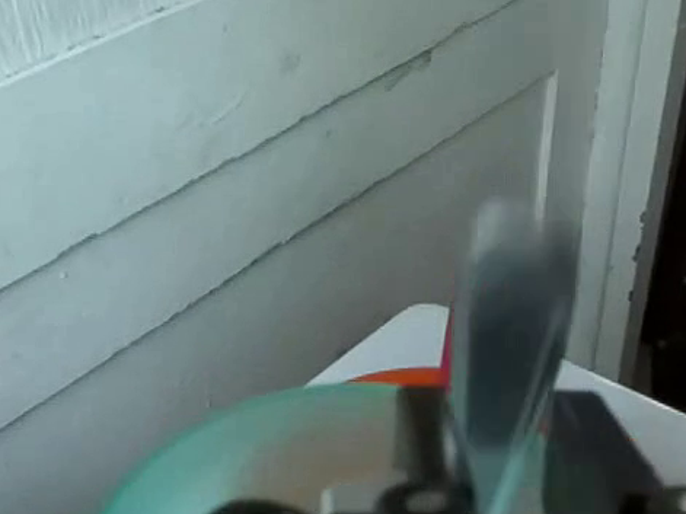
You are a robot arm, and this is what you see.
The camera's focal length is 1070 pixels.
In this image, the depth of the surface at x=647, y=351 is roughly 1212 millimeters.
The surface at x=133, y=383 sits 650 millimeters from the camera.
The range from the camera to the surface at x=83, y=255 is 580 millimeters.
